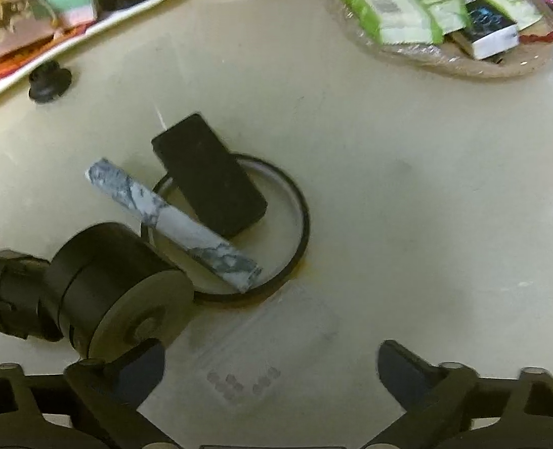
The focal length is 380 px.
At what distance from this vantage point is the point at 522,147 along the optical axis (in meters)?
0.233

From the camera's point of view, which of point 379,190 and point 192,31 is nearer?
point 379,190

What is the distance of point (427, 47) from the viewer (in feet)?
0.820

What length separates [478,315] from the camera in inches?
7.04

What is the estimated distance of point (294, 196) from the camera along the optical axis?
0.206 meters

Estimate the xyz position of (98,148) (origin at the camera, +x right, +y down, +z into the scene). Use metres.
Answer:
(-0.120, -0.053, 0.234)

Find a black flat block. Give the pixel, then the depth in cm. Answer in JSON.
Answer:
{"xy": [209, 174], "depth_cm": 19.2}

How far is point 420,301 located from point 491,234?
0.066m

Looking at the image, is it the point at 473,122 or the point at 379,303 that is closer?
the point at 379,303

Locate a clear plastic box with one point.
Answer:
(272,347)

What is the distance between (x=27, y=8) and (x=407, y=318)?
0.369 meters

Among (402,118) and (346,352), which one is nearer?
(346,352)

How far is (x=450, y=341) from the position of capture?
0.173 meters

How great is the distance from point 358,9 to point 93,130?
0.218 meters

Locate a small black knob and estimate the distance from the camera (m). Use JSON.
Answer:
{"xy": [47, 81], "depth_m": 0.252}

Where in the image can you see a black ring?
[298, 225]

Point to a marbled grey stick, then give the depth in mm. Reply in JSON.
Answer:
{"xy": [171, 225], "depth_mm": 181}

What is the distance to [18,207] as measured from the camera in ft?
0.704

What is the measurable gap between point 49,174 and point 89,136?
39mm

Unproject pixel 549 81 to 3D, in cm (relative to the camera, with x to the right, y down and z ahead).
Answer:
(25.9, -14.2, 27.3)

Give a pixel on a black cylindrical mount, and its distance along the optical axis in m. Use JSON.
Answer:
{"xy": [110, 292], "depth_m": 0.127}

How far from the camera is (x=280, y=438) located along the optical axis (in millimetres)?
154

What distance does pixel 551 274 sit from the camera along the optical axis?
0.617 ft
